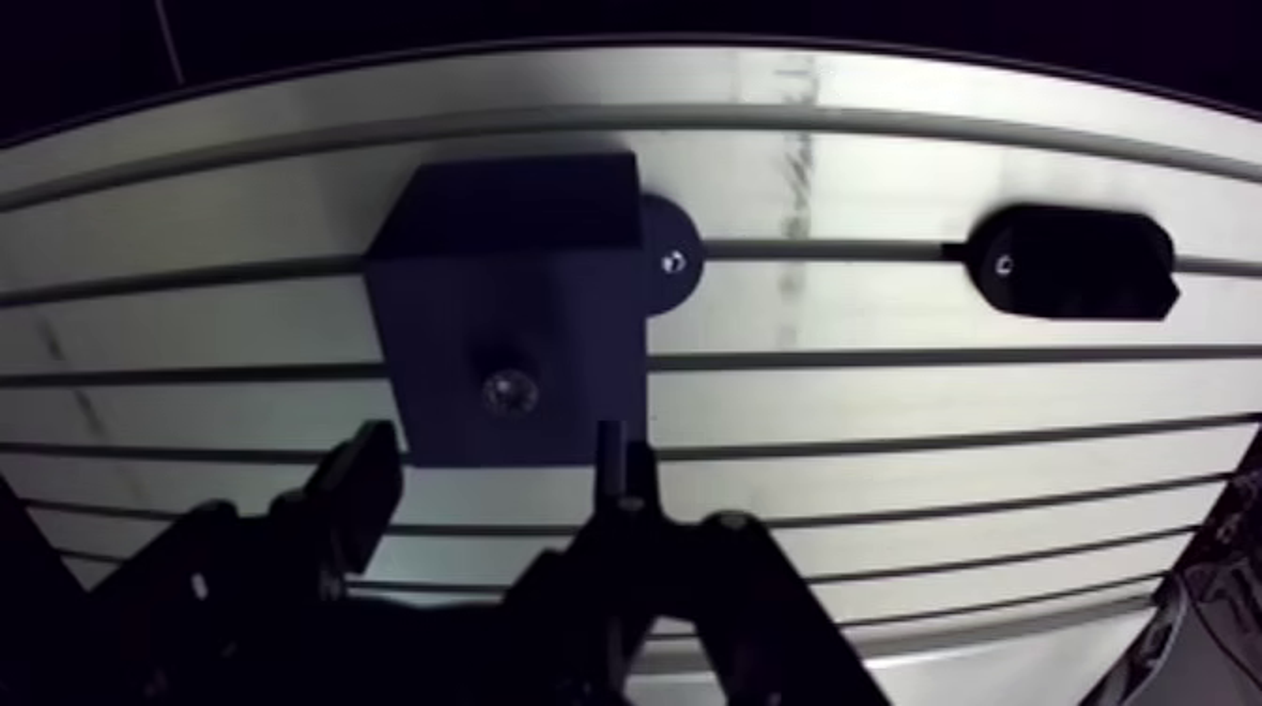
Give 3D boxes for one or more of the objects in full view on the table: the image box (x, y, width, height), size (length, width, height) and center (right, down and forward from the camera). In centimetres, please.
black plastic part: [963, 205, 216, 116]; [10.0, 3.9, 3.7]; [17.6, -3.7, 23.6] cm

